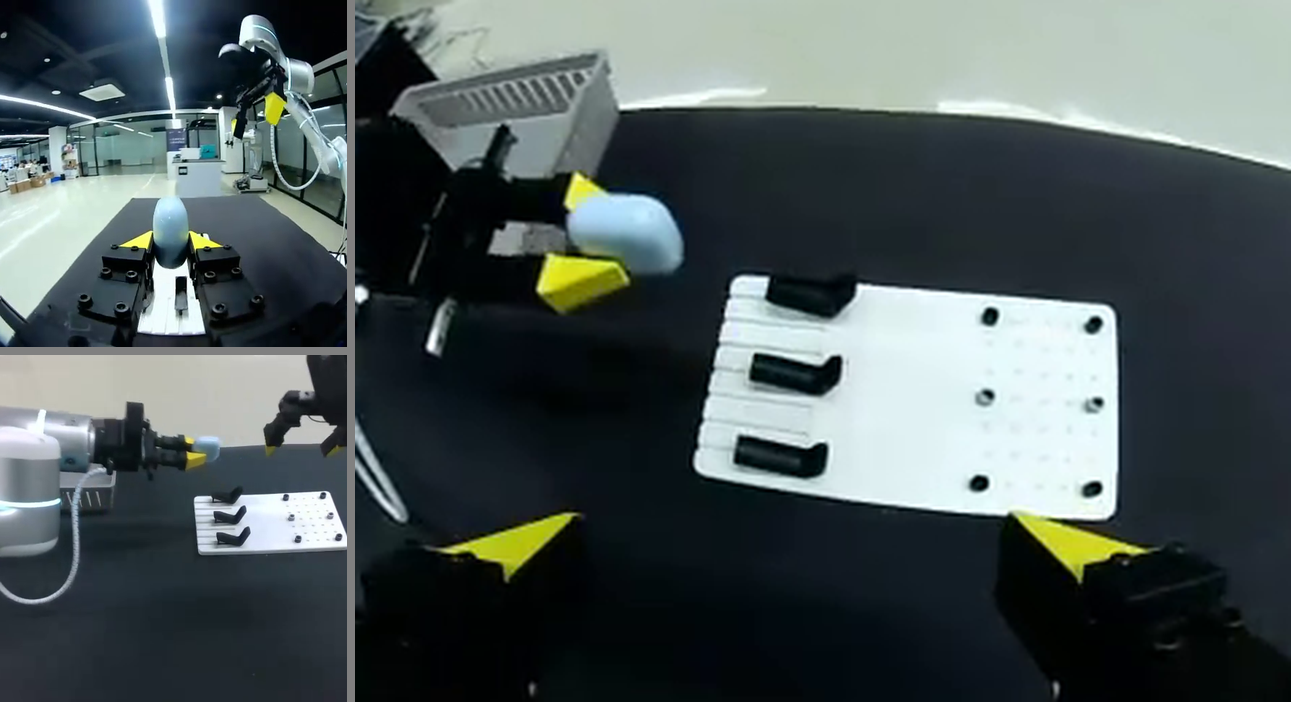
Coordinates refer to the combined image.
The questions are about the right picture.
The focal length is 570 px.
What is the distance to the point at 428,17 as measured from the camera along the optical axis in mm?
2130

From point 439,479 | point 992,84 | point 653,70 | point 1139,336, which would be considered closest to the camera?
point 1139,336

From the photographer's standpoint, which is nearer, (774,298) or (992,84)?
(774,298)

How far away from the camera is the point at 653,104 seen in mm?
1589

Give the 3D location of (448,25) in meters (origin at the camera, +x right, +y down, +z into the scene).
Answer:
(-1.953, -1.671, 2.134)

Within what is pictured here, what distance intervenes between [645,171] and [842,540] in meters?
0.370

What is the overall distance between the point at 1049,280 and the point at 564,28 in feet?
7.495

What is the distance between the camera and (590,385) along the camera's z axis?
0.430 meters

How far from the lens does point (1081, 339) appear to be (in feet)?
1.269

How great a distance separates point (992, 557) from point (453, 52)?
2.922 meters

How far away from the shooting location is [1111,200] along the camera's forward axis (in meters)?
0.425

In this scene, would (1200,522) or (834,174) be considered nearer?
(1200,522)

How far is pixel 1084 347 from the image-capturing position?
385 millimetres

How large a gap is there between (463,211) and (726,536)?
0.266m

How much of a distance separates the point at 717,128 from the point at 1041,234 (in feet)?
1.015

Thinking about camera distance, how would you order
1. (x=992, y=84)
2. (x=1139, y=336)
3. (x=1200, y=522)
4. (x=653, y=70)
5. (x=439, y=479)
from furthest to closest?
(x=653, y=70) > (x=992, y=84) > (x=439, y=479) > (x=1139, y=336) > (x=1200, y=522)

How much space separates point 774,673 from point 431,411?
38.1cm

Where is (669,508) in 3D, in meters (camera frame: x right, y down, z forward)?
(-0.109, 0.113, 0.388)

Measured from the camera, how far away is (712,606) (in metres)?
0.361

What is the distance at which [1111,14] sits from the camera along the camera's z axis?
149.9cm

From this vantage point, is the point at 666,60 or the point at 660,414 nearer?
the point at 660,414

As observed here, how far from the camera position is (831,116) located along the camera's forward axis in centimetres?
49.2

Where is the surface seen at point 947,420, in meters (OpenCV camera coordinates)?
(0.084, 0.047, 0.382)
